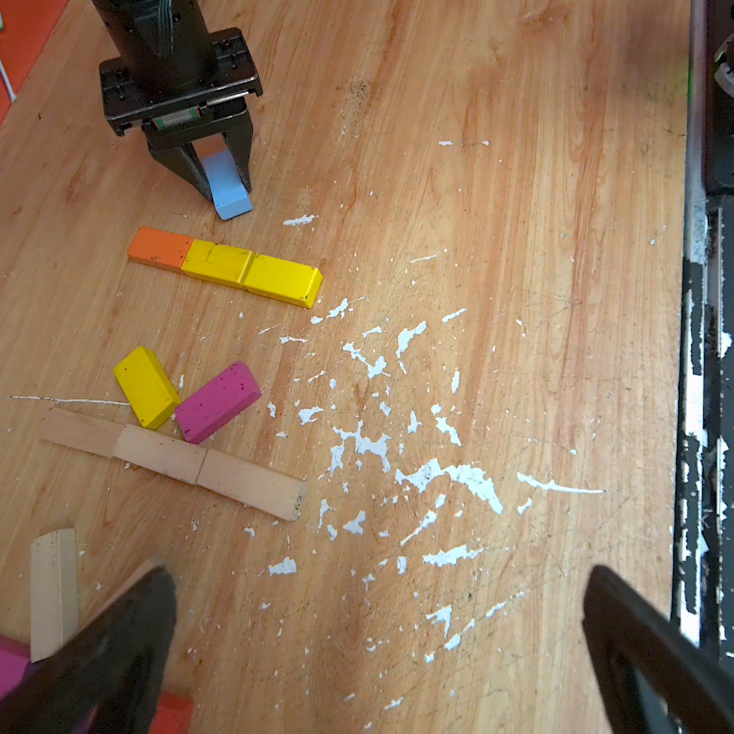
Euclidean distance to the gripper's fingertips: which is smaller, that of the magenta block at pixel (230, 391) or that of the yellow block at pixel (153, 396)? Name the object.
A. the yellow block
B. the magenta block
B
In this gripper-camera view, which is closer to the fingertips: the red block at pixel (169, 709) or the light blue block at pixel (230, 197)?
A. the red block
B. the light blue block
A
